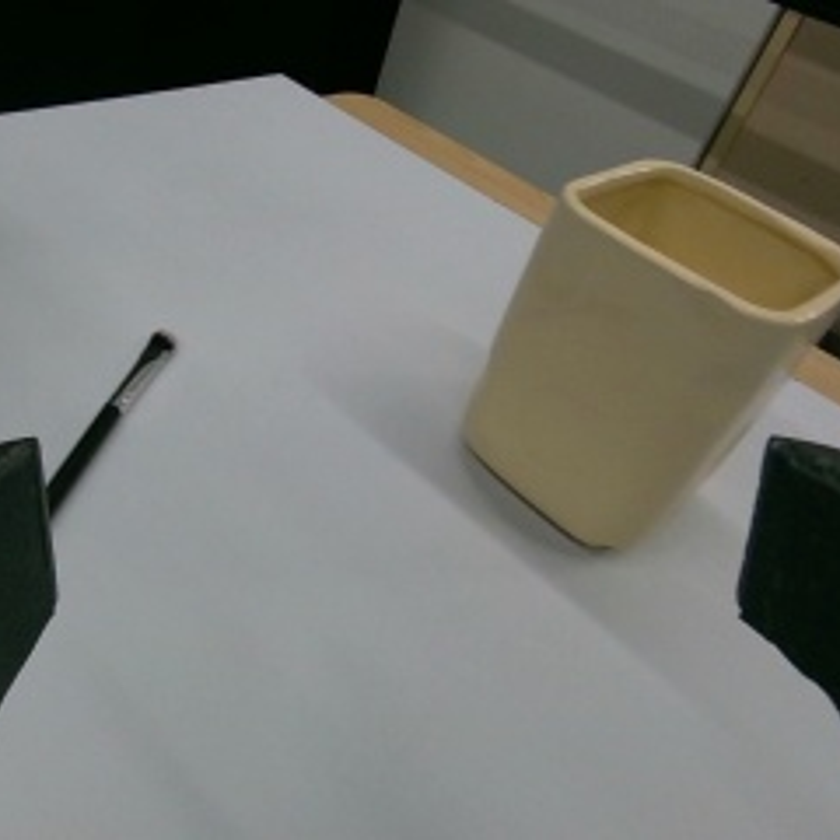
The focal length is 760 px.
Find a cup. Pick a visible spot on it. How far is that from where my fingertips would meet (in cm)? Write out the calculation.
Where the fingertips would meet: pixel (391, 464), depth ≈ 11.2 cm
Cup: pixel (684, 288), depth ≈ 20.8 cm
Ahead = object depth − fingertip depth = 20.8 − 11.2 = 9.6 cm
Right of the fingertips ≈ 8.8 cm
Down from the fingertips ≈ -4.3 cm
Total distance = √(ahead² + right² + down²) = √(9.6² + 8.8² + (-4.3)²) = 13.7 cm
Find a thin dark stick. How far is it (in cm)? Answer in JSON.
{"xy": [159, 348], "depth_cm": 30.8}
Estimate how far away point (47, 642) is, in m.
0.209
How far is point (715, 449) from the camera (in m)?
0.240
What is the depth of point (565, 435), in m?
0.255
